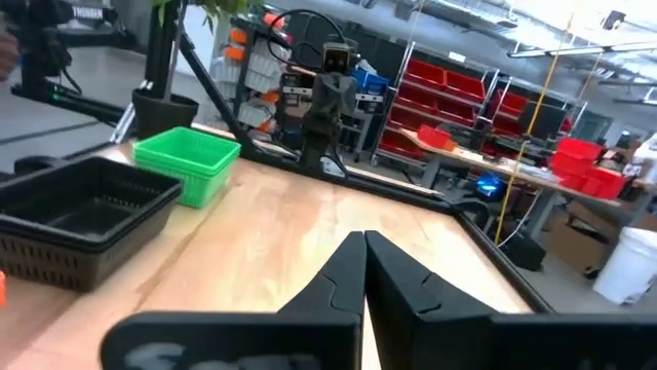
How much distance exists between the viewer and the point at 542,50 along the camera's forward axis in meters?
3.943

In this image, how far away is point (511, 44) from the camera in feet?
13.063

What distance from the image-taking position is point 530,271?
2714 millimetres

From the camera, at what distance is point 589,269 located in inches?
115.49

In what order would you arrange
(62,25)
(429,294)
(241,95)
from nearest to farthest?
(429,294)
(62,25)
(241,95)

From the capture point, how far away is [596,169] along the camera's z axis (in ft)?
8.040

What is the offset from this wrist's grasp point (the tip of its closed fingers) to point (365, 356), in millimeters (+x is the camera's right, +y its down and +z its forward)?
(24, 140, 202)

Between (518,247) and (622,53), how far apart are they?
111.92 inches

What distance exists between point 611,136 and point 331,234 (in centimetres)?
485.1

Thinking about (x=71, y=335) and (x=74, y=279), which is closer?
(x=71, y=335)

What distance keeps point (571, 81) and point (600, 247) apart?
2.161 meters

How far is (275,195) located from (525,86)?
441.2 centimetres

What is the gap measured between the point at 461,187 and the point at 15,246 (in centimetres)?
388.4

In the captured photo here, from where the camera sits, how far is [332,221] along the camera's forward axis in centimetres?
56.7

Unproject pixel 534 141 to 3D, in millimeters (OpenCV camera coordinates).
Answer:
(2052, -466, 3305)

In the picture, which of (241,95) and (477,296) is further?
(241,95)

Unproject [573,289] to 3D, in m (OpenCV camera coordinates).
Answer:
(1.942, 0.808, 2.620)

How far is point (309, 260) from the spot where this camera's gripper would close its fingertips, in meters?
0.337

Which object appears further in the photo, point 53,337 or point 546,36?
point 546,36

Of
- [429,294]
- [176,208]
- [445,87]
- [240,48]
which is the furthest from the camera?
[445,87]

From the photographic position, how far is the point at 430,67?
371.1 centimetres

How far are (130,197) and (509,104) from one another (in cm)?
418.1

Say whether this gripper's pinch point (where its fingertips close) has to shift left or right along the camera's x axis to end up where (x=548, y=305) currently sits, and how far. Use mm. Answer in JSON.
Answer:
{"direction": "right", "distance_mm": 301}

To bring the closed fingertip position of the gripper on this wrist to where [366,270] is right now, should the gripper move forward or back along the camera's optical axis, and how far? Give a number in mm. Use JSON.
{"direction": "back", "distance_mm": 27}

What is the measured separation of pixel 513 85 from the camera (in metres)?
4.042

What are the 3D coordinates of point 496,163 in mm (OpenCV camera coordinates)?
(1295, -186, 2570)

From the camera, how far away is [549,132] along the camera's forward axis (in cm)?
325.9
